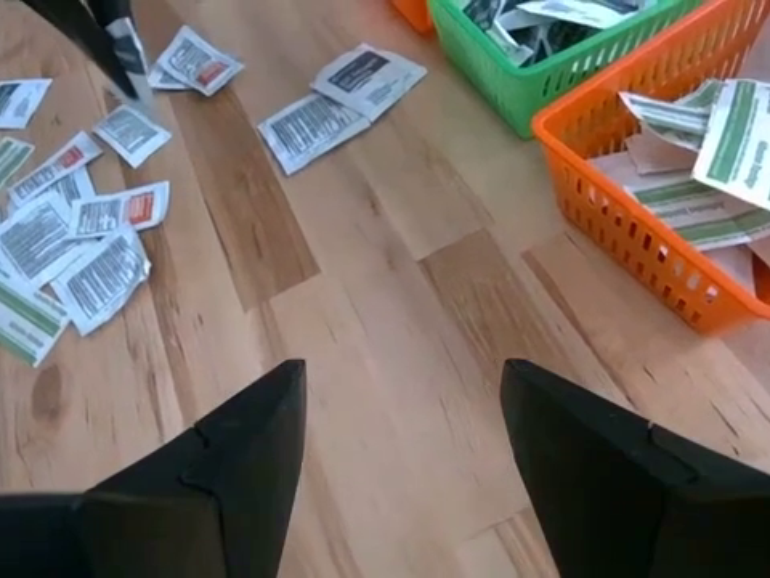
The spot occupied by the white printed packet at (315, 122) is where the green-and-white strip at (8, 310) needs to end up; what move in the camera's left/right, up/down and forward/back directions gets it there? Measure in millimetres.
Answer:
right 172 mm, up 112 mm, forward 20 mm
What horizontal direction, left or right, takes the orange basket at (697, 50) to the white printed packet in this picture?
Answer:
left
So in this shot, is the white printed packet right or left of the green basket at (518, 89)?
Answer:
left
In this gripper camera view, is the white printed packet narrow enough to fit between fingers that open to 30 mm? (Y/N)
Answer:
N
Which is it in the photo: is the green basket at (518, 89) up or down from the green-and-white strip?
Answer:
up
